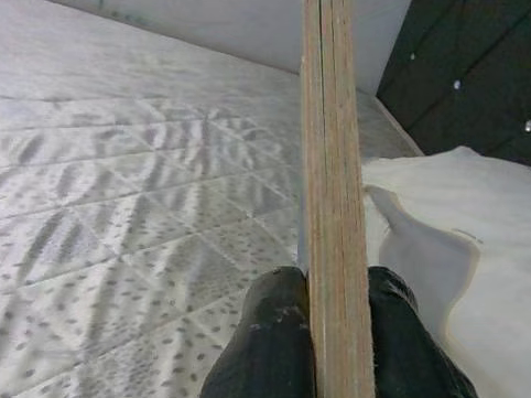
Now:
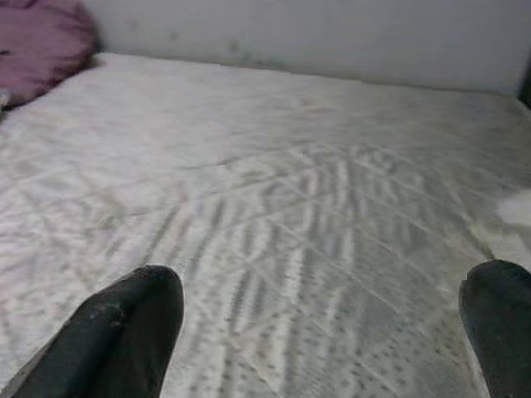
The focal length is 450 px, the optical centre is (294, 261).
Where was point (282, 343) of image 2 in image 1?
[92, 294]
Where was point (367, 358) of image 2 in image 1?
[198, 314]
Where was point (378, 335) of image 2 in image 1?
[215, 292]
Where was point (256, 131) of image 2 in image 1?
[99, 76]
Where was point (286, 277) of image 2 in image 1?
[110, 224]
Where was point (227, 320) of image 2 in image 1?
[18, 265]
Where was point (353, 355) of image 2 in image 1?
[181, 310]
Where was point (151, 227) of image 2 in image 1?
out of view
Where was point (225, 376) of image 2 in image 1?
[0, 332]
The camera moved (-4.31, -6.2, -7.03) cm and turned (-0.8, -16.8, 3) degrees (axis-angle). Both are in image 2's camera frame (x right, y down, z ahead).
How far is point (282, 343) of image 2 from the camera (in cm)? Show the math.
Match in image 1: (92, 294)
Lens distortion: small
Corrected for the turn = (92, 294) rotated by (0.8, 16.8, -3) degrees = (237, 292)
Shift in y = 292 - 343 = -51 px
Pixels from centre = 292 - 261 = 31 px
Depth = (focal length * move down - pixels from centre * move ahead) / shift = (450 * (-6.2) - 31 * (-7.03)) / (-51) = (-2790 - (-217.93)) / (-51) = -2572.07 / (-51) = 50.4 cm
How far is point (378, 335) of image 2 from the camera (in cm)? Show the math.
Match in image 1: (215, 292)
Lens distortion: small
Corrected for the turn = (215, 292) rotated by (0.8, 16.8, -3) degrees = (350, 286)
Shift in y = 286 - 335 = -49 px
Pixels from centre = 286 - 261 = 25 px
Depth = (focal length * move down - pixels from centre * move ahead) / shift = (450 * (-6.2) - 25 * (-7.03)) / (-49) = (-2790 - (-175.75)) / (-49) = -2614.25 / (-49) = 53.4 cm
